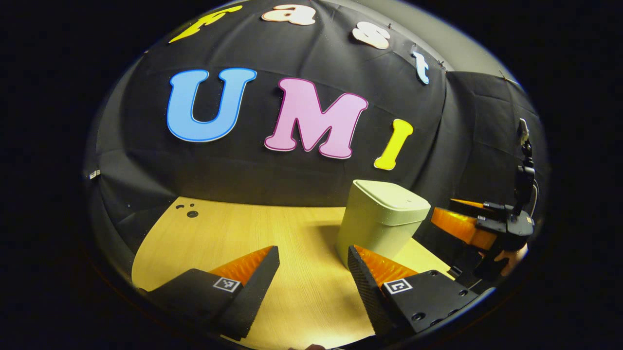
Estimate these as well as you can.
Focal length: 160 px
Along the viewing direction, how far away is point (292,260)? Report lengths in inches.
16.8in
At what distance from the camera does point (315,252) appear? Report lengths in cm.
48.0cm
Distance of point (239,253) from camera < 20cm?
No
